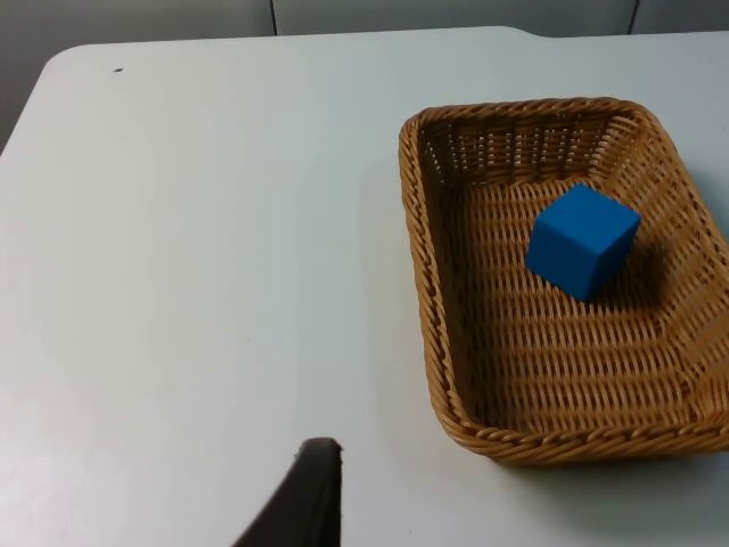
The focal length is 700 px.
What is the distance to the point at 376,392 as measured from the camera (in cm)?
46.1

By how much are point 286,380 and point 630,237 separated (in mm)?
249

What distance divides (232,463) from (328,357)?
95 mm

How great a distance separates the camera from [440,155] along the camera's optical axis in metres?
0.56

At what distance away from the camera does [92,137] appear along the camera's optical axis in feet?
2.15

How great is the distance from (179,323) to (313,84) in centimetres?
31.0

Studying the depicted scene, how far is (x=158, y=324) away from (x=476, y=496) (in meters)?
0.25

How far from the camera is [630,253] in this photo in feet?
1.70

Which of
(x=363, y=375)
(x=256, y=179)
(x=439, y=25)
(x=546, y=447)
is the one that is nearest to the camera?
(x=546, y=447)

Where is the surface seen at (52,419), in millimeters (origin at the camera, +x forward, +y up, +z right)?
(456, -87, -204)

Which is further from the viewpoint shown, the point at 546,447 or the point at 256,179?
the point at 256,179

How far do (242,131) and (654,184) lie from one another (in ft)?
1.19

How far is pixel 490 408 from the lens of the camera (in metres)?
0.44

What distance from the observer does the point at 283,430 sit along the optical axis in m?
0.45

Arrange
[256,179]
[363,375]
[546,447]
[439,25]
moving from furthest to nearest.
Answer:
[439,25] > [256,179] > [363,375] > [546,447]

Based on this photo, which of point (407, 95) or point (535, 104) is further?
point (407, 95)

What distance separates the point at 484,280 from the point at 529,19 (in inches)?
16.97

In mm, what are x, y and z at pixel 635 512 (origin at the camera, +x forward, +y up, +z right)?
(404, -129, 152)

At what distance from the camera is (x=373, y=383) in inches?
18.32

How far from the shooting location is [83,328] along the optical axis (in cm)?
50.4

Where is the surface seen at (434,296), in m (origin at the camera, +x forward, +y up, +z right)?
(0.428, -0.007, 0.040)

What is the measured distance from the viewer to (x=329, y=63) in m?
0.72

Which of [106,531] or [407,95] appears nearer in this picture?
[106,531]
